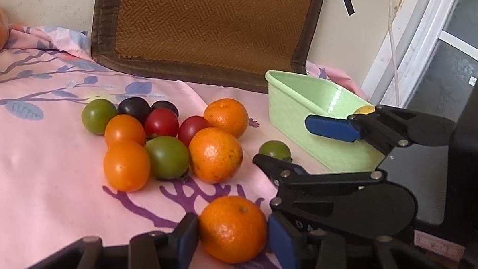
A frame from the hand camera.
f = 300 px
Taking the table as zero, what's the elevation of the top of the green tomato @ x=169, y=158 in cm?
2.7 cm
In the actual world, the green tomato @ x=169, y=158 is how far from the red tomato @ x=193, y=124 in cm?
4.5 cm
